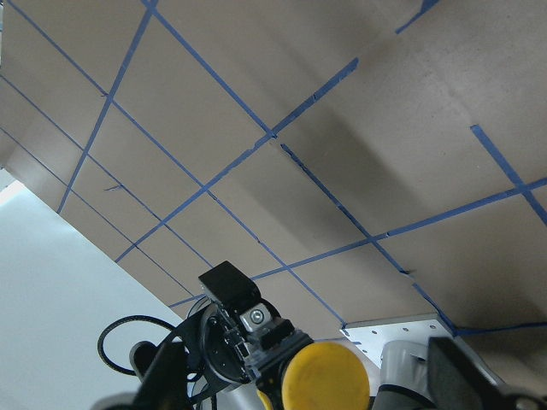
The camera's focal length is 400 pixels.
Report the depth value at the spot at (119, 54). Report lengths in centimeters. 64.4
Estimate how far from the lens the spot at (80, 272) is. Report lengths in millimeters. 1409
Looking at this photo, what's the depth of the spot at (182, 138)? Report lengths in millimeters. 712
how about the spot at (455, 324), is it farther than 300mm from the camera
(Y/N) Y
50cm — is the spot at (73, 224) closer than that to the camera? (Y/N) N
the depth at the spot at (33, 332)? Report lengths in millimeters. 1286
